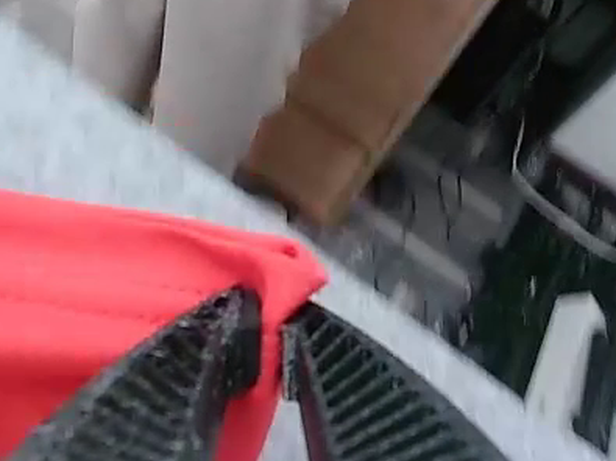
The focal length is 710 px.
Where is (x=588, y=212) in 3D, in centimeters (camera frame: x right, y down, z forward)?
(56.9, -3.7, 143.4)

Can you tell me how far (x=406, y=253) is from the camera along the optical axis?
4.315 ft

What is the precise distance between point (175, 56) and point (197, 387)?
2.011 feet

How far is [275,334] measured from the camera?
0.13 meters

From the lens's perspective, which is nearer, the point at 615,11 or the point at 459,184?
the point at 615,11

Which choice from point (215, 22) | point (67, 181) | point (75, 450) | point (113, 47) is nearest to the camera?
point (75, 450)

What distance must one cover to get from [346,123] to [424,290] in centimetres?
37.8

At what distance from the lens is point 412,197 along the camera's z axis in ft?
4.58

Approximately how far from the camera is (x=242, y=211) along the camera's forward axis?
41.0cm

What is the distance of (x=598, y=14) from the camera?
1239 mm

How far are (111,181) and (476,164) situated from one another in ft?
3.99

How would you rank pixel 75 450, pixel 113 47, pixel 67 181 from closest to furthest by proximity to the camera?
pixel 75 450 < pixel 67 181 < pixel 113 47

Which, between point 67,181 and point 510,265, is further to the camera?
point 510,265

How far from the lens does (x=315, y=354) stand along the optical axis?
0.388ft

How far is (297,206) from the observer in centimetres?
122.1

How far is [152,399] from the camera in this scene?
103 millimetres

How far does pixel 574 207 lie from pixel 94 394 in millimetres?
1450

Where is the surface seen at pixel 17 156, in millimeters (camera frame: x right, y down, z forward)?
(-155, -40, 380)

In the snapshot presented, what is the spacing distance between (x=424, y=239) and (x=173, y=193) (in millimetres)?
996

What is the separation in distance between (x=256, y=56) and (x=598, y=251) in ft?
3.03

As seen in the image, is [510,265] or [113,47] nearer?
[113,47]

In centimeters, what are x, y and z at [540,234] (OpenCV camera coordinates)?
(44.6, 0.7, 136.0)

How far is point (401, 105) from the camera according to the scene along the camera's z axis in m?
1.01
